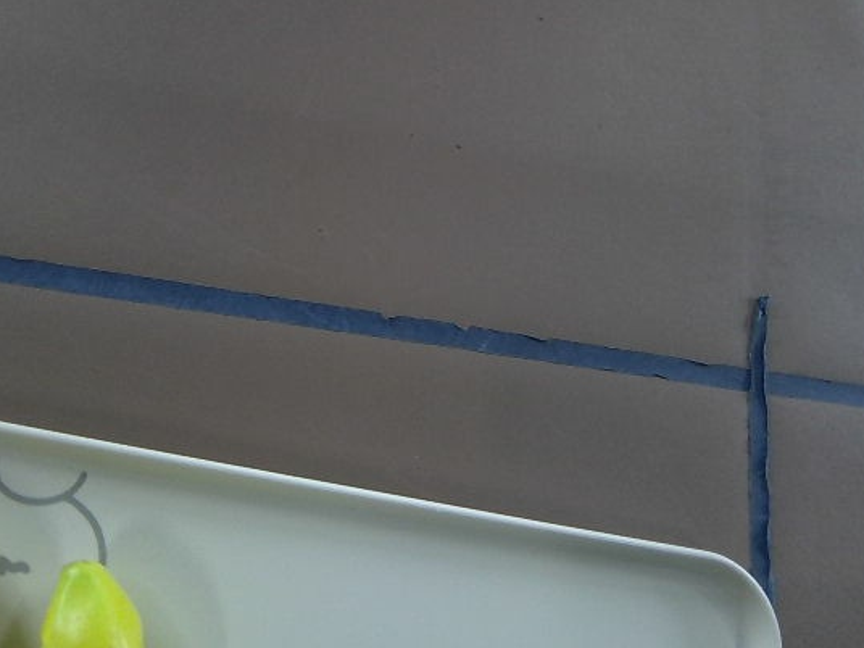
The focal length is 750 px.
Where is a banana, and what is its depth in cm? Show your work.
Location: (92, 616)
Endpoints: (49, 605), (132, 605)
Size in the image = 132 - 49 = 83 px
Real size ≈ 2.4 cm
Depth = focal length × real size / size in the image = 750 × 2.4 / 83 = 21.7 cm
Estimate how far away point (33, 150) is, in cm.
28.0
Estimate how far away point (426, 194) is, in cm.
31.1
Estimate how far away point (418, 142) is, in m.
0.316
